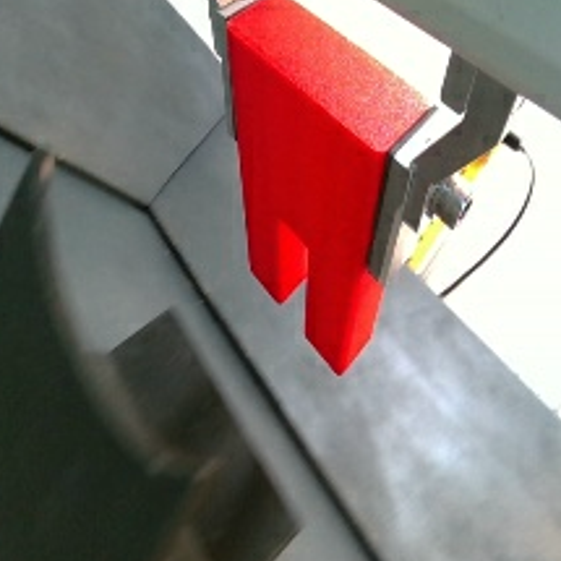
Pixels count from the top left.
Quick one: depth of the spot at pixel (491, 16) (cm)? 6.2
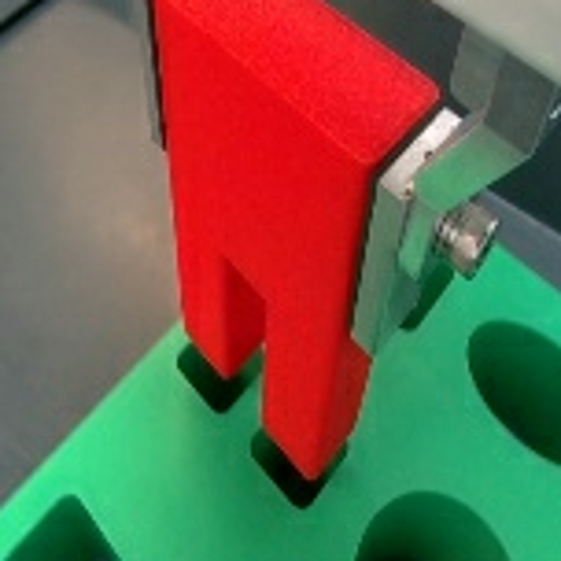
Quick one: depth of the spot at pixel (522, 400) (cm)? 25.0
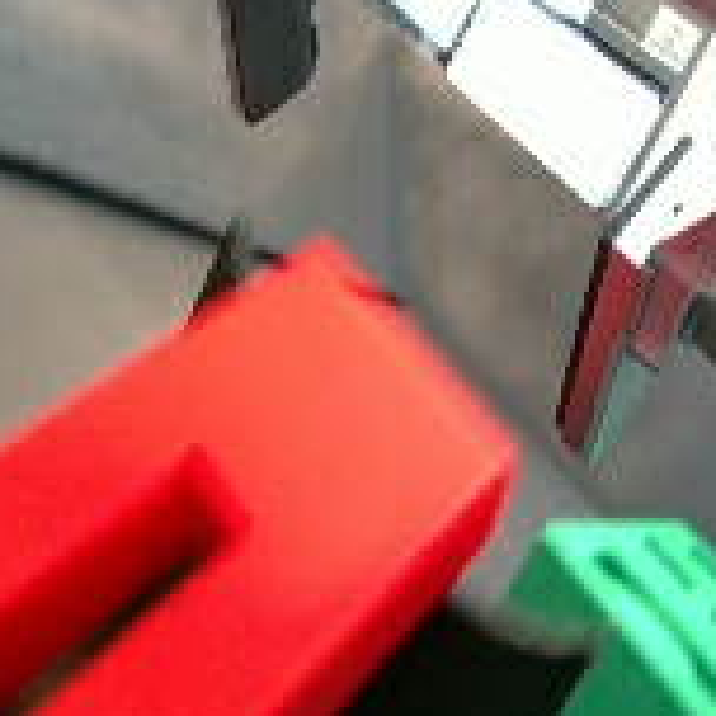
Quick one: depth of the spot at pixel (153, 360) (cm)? 15.0
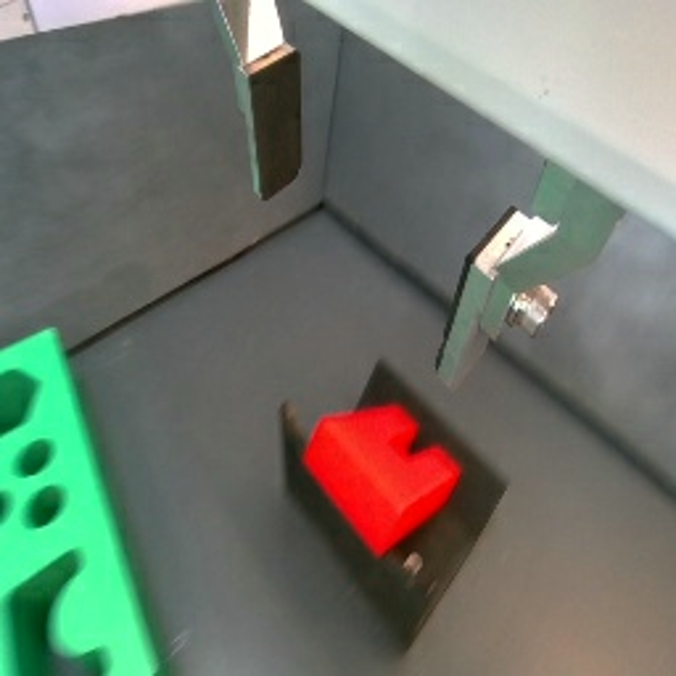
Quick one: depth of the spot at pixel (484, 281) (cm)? 10.3
